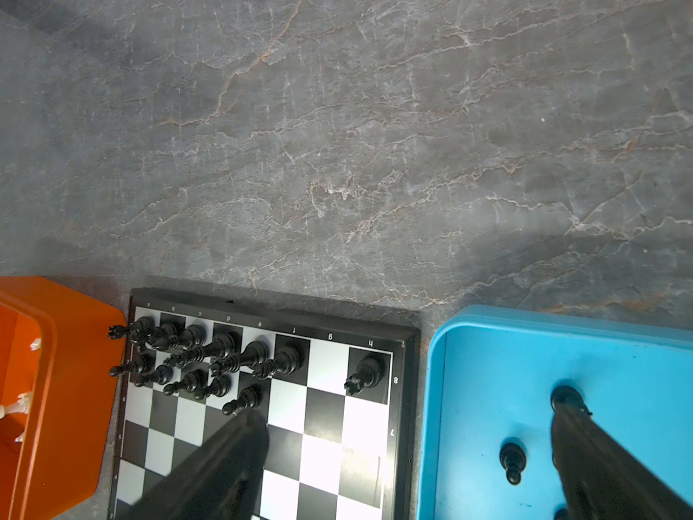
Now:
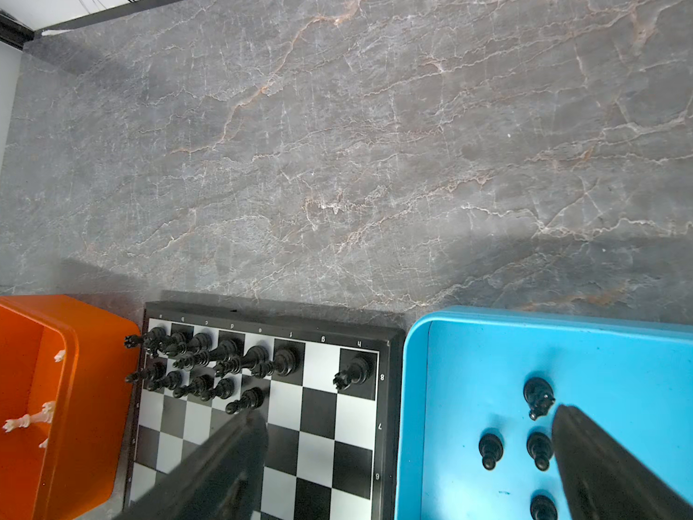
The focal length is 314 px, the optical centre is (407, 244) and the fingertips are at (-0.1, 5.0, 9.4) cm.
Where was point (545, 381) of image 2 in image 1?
[575, 391]
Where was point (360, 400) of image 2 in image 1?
[370, 403]
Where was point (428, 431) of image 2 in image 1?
[443, 438]
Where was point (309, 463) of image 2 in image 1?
[313, 467]
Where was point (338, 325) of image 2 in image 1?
[346, 322]
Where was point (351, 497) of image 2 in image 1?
[359, 505]
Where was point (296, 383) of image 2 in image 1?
[299, 383]
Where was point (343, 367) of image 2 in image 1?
[352, 368]
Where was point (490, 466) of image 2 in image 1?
[515, 481]
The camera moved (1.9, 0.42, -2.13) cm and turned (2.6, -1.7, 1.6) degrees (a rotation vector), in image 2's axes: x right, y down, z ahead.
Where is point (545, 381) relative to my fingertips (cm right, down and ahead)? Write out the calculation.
In image 1: (575, 391)
Lens distortion: small
Without the rotation = (575, 391) rotated by (-2.6, 1.7, -1.6) degrees = (596, 406)
Shift in x = 596 - 545 = 51 px
Pixels from centre = 596 - 407 = 189 px
Depth = (focal length * move right - pixels from centre * move ahead) / shift = (314 * 1.9 - 189 * (-2.13)) / 51 = (596.6 - (-402.57)) / 51 = 999.17 / 51 = 19.6 cm
Right of the camera ~ 8.7 cm
Down from the camera ~ 8.1 cm
Offset = (right, down, depth) - fingertips = (8.7, 8.1, 19.6) - (-0.1, 5.0, 9.4) = (8.8, 3.1, 10.2) cm
Between the fingers? no
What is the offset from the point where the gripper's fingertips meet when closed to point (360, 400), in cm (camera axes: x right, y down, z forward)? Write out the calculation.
In image 1: (370, 403)
Lens distortion: small
Without the rotation = (370, 403) rotated by (-2.6, 1.7, -1.6) degrees = (383, 422)
Shift in x = 383 - 360 = 23 px
Pixels from centre = 383 - 407 = -24 px
Depth = (focal length * move right - pixels from centre * move ahead) / shift = (314 * 1.9 - (-24) * (-2.13)) / 23 = (596.6 - 51.12) / 23 = 545.48 / 23 = 23.7 cm
Right of the camera ~ -3.5 cm
Down from the camera ~ 11.0 cm
Offset = (right, down, depth) - fingertips = (-3.5, 11.0, 23.7) - (-0.1, 5.0, 9.4) = (-3.4, 6.0, 14.3) cm
Between the fingers? no
